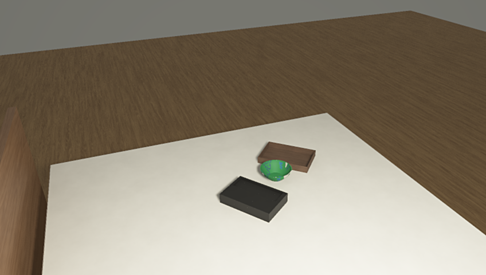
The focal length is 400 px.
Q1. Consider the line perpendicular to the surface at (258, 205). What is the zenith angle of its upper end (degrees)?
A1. 1°

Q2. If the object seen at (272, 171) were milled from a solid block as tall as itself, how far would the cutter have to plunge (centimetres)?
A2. 2.7 cm

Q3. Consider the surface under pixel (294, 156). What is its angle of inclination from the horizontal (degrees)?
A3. 0°

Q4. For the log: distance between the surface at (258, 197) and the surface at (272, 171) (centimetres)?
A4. 14.7 cm

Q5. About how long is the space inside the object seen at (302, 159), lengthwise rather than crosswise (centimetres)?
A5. 13.8 cm

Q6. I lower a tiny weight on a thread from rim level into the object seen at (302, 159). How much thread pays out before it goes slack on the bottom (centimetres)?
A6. 1.7 cm

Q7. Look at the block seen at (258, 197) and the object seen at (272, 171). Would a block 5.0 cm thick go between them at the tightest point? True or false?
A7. false

